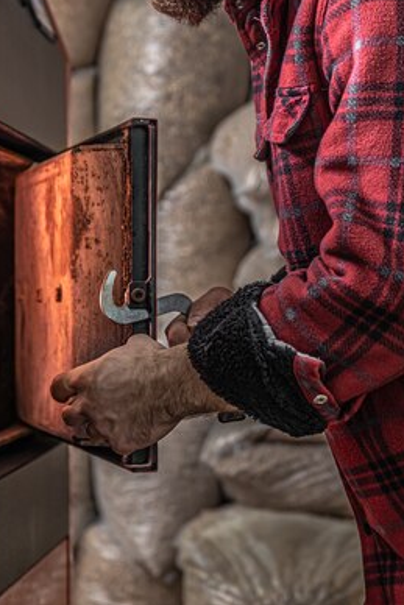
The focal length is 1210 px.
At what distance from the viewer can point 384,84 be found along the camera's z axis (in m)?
1.03

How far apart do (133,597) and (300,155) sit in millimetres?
1564

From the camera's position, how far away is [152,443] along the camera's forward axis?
48.6 inches

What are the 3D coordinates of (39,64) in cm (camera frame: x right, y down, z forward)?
(-22, -33, 168)

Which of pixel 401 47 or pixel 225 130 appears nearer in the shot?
pixel 401 47

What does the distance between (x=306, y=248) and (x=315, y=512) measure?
1374mm

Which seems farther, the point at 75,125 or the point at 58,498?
the point at 75,125

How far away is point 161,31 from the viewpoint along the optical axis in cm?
249

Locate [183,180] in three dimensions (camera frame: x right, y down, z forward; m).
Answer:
(-0.04, -0.25, 2.51)

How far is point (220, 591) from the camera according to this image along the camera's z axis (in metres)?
2.35

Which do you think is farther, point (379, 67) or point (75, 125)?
point (75, 125)

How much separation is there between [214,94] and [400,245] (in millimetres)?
1526

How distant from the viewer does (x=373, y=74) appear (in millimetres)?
1030

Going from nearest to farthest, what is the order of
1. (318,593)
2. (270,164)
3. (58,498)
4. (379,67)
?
(379,67) < (270,164) < (58,498) < (318,593)

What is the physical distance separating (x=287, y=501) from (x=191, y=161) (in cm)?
73

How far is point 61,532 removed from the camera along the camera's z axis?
5.87 feet

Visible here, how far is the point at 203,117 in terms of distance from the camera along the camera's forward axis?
2508mm

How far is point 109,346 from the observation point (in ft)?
4.24

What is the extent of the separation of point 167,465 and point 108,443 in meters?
1.26

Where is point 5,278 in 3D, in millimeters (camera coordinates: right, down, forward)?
(-270, -33, 1654)

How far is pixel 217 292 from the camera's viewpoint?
146 cm

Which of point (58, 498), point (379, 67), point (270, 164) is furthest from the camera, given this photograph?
point (58, 498)

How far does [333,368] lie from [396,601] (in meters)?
0.28
